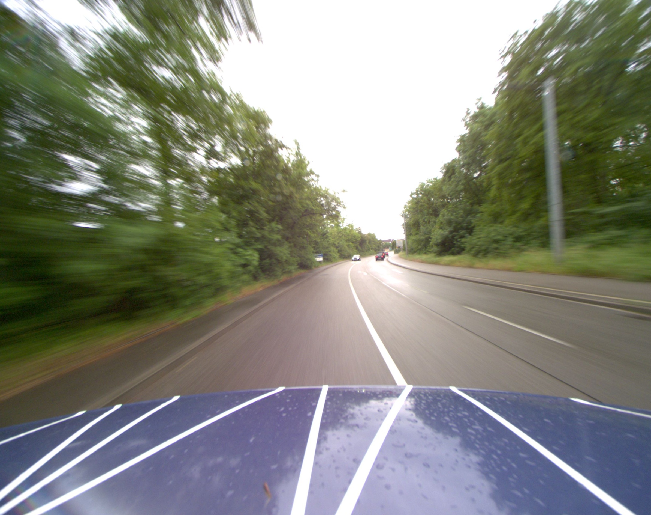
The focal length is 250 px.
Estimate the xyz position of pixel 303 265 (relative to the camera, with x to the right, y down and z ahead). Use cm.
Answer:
(-259, 102, 2908)

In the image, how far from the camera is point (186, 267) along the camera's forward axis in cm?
661

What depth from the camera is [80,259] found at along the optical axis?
13.6 feet

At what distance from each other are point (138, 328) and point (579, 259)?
52.7 feet

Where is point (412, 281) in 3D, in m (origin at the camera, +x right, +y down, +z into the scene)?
(5.61, 1.58, 16.07)

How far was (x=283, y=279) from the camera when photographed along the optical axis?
17.1 meters

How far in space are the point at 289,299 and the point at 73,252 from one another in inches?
280

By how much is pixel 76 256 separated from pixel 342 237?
66218 mm

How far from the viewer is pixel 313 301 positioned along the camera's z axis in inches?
383

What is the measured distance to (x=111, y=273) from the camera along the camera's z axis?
12.8ft

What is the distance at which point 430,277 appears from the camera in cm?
1765

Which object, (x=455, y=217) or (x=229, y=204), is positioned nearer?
(x=229, y=204)

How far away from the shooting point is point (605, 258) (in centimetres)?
990

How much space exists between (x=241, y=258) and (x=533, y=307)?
1128 centimetres

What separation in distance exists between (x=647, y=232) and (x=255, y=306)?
19.5 meters

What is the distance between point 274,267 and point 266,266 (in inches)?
114

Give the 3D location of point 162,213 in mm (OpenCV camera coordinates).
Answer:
(-4007, -1086, 6141)

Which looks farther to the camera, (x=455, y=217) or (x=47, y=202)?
(x=455, y=217)

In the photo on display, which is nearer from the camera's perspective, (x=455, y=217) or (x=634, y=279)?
(x=634, y=279)

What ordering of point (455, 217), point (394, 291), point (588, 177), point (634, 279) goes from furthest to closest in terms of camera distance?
point (455, 217) → point (588, 177) → point (394, 291) → point (634, 279)

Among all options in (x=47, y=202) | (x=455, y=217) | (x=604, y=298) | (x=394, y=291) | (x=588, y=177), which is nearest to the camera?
(x=47, y=202)

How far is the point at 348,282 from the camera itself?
17.4 meters

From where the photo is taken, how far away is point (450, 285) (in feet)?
43.6
